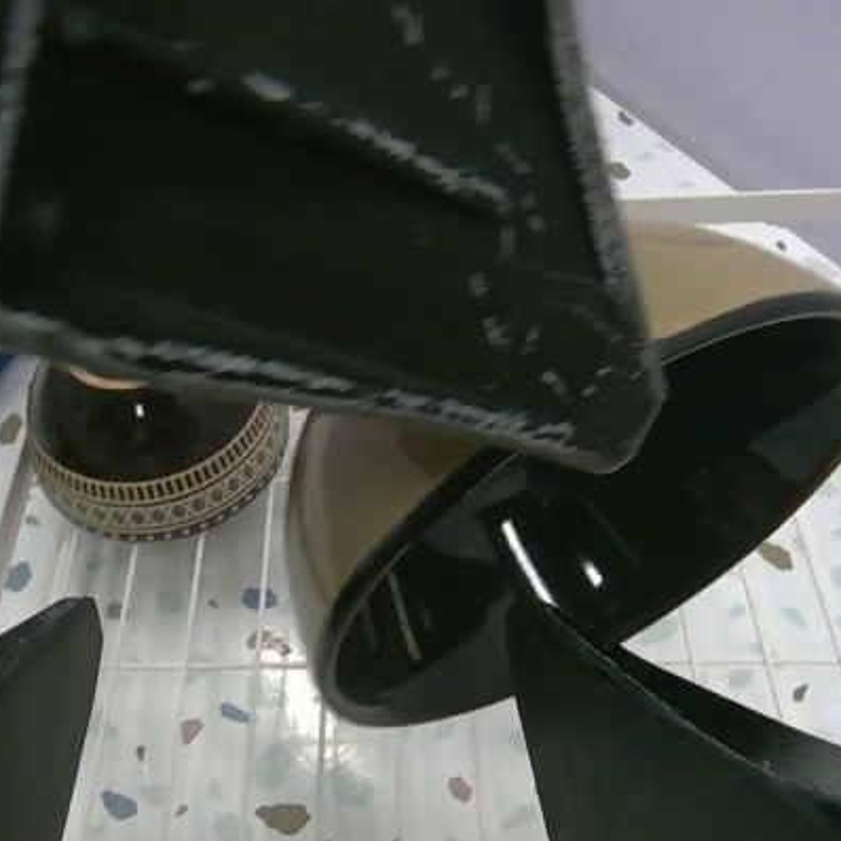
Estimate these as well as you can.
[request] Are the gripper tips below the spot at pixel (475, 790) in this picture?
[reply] No.
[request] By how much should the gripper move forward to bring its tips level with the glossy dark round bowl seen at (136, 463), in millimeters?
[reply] 133 mm ahead.
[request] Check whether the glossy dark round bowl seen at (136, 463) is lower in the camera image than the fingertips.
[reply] No.
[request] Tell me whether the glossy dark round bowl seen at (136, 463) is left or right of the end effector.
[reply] Easy: left.
